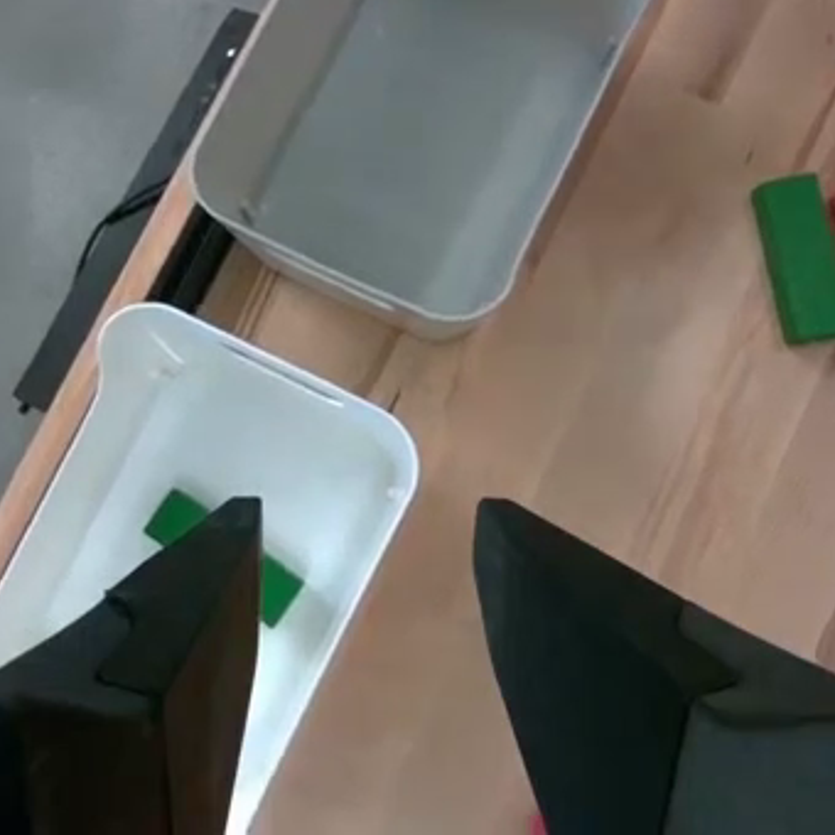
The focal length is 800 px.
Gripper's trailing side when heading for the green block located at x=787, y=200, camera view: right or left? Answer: left
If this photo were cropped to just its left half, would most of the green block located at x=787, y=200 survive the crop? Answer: no
